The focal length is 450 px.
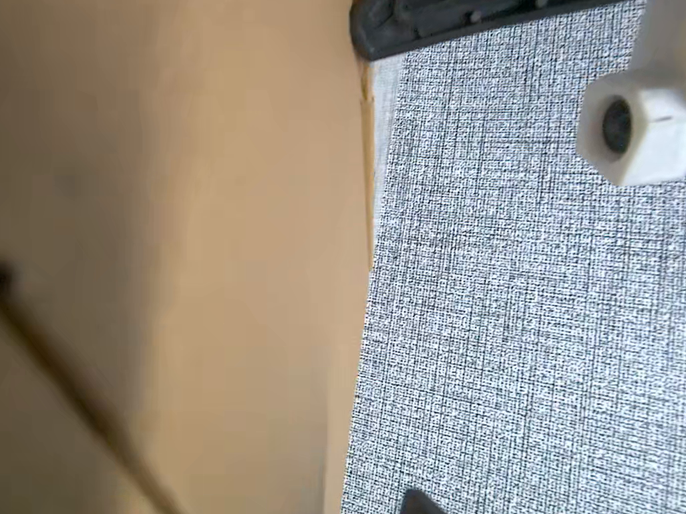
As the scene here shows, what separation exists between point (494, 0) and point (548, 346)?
0.534m

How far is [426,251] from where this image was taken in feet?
2.132

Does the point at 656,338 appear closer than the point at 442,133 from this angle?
Yes

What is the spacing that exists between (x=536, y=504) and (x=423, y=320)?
21.8 centimetres

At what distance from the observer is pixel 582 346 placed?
0.612 m

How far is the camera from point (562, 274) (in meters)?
0.629

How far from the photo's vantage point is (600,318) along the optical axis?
615 millimetres

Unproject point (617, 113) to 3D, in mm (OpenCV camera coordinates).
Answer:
(92, -48, 198)

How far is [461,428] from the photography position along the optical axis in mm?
608

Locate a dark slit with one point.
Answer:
[69, 375]

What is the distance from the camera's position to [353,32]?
0.143 m

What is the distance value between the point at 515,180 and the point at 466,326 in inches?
7.21

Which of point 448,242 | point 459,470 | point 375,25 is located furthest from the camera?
point 448,242

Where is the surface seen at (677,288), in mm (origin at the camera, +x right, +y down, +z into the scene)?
(337, 32, 610)

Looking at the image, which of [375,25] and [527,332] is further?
[527,332]

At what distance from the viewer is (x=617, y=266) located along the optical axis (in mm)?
623

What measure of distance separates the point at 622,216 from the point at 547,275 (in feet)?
0.318

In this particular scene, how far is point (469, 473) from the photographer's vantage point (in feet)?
1.963
